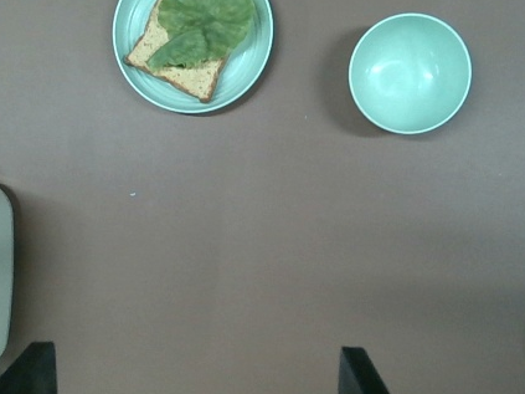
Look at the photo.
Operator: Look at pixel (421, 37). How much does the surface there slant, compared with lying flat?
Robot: 45 deg
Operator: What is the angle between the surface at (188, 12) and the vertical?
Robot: 84 deg
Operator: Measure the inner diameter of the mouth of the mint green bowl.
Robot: 12cm
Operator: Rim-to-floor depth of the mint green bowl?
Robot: 4cm
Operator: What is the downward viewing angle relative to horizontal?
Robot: 86 deg
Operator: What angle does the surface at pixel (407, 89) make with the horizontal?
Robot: 5 deg
